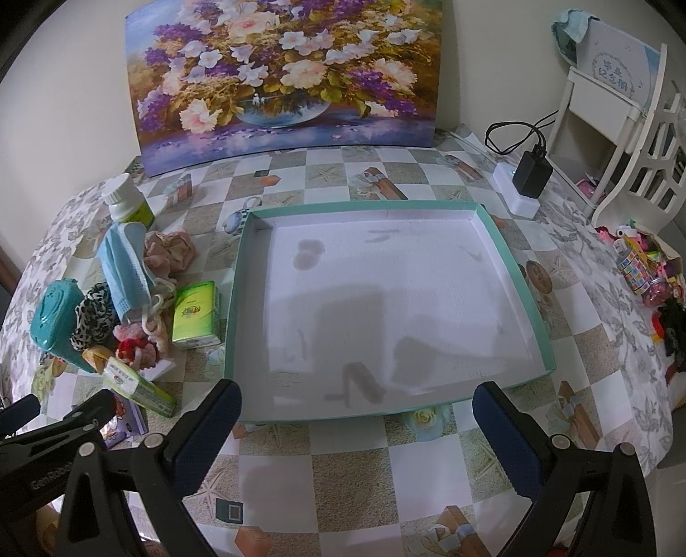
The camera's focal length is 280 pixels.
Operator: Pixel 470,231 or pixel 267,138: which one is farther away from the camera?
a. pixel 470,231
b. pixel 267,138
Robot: b
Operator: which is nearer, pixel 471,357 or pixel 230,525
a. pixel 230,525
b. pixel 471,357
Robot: a
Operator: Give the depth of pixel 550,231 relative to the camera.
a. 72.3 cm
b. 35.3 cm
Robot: b
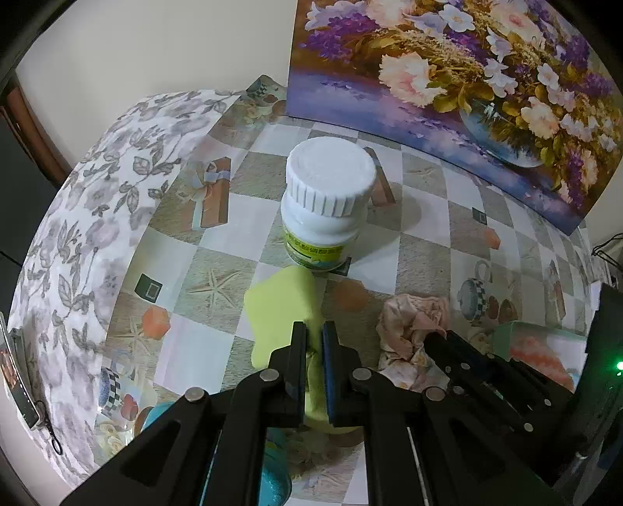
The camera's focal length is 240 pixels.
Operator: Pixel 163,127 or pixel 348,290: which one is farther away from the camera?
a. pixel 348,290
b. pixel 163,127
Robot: b
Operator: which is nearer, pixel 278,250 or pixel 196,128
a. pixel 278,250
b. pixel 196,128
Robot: a
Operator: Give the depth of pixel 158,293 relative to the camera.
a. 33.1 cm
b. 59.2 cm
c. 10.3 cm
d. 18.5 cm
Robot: d
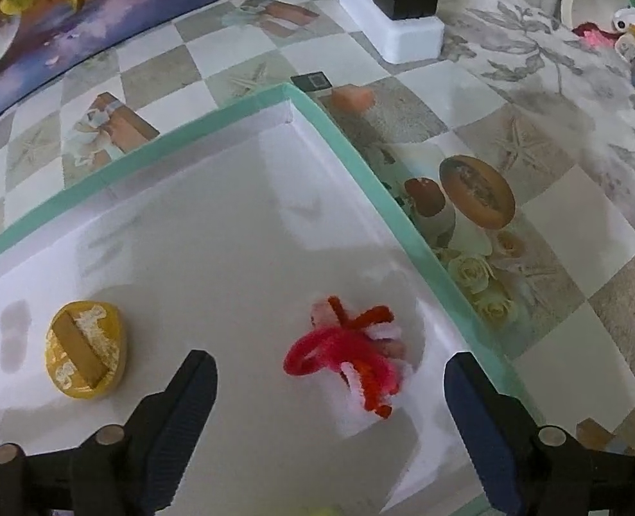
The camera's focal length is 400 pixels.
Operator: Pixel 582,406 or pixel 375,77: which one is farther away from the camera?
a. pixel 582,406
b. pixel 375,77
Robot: b
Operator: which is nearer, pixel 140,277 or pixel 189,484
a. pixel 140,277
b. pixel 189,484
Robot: b
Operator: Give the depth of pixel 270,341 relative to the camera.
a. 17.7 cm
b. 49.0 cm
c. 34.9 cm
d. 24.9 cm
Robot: a
